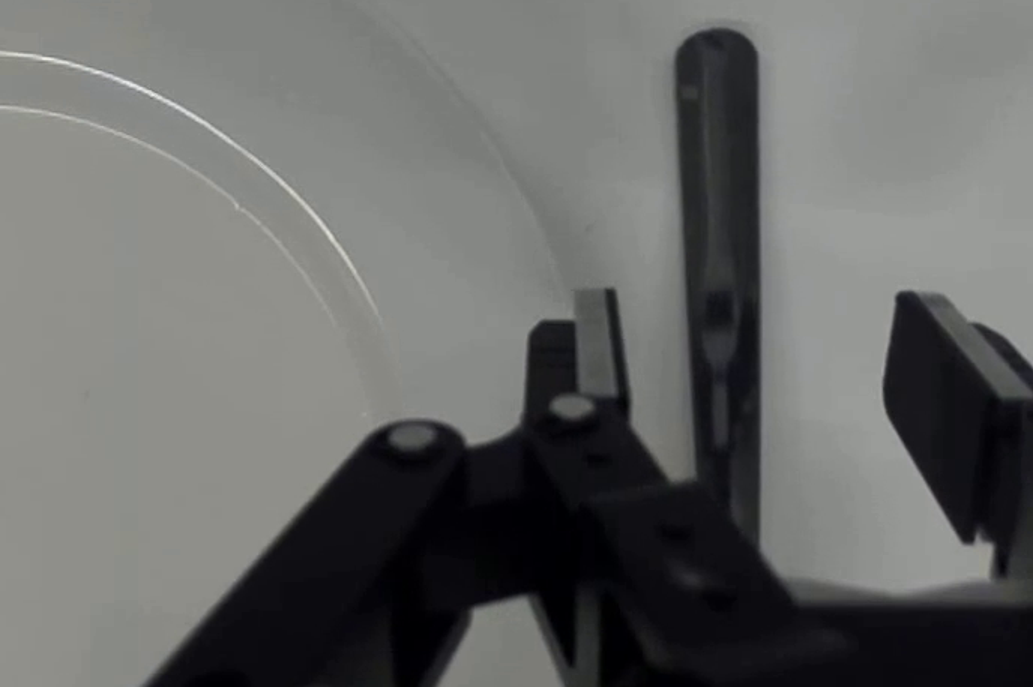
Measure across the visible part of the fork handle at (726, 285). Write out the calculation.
Actual span ≈ 1.4 cm
Endpoints: (684, 286), (759, 285)
Span in the image = sqrt((759 - 684)^2 + (286 - 285)^2) = 75 px
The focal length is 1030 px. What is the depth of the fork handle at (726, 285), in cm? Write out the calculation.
Depth = focal length * actual span / span in the image = 1030 * 1.4 / 75 = 19.2 cm
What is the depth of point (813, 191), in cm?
19.8
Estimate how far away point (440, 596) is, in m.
0.112
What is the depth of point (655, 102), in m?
0.200
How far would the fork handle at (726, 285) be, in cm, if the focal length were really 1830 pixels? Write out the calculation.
Depth = focal length * actual span / span in the image = 1830 * 1.4 / 75 = 34.2 cm
